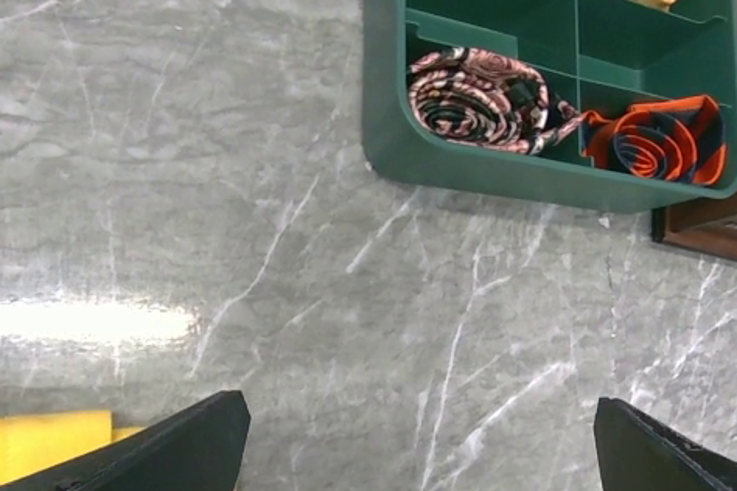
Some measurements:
* **axial distance tip to the organiser at pixel 607,52 (m):** 0.354
* **the organiser at pixel 607,52 offset from gripper (L/R) (m; positive means right):** +0.118
